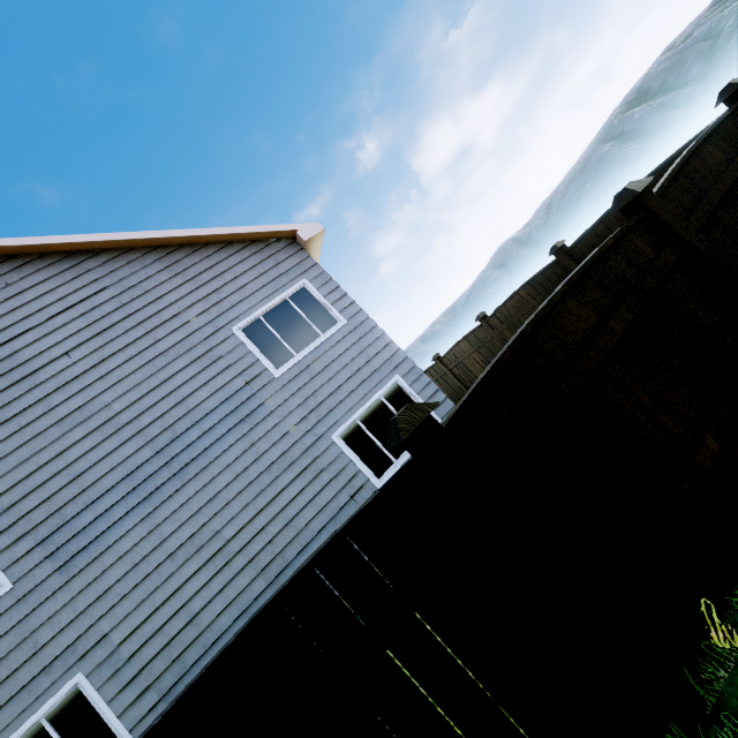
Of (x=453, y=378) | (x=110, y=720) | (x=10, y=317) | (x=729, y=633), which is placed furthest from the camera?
(x=453, y=378)

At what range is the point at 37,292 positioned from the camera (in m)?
6.93

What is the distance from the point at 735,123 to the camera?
430 centimetres

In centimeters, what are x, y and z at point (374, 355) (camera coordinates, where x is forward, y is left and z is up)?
(811, -11, 29)

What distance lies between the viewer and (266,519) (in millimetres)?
6578

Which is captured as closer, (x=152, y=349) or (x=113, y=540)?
(x=113, y=540)

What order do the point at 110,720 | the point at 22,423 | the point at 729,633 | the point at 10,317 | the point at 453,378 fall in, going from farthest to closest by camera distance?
the point at 453,378
the point at 10,317
the point at 22,423
the point at 110,720
the point at 729,633

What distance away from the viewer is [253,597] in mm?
6148

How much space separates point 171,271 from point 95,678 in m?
6.93

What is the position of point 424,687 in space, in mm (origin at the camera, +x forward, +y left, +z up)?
(1773, -269, -1532)

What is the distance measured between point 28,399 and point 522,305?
1011cm

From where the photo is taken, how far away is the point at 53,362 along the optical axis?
662cm

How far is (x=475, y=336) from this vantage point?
427 inches

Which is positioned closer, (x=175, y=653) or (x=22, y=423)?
(x=175, y=653)

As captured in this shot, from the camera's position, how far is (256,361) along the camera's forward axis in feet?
24.5

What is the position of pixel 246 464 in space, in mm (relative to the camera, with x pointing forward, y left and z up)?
(6793, 2261, -1751)

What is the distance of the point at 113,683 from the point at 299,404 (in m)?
4.97

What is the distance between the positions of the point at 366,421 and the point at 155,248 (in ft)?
18.8

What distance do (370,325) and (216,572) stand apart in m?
5.52

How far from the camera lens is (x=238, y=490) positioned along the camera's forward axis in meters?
6.62

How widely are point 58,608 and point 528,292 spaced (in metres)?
10.4

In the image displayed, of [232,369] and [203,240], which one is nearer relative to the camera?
[232,369]

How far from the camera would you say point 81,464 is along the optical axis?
20.4ft
